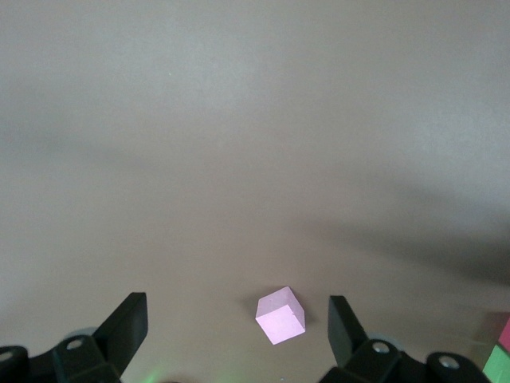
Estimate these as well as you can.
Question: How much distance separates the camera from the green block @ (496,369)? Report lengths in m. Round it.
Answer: approximately 0.53 m

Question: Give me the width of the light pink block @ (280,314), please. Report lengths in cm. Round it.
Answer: approximately 8 cm

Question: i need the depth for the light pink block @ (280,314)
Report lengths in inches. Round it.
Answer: approximately 20 in

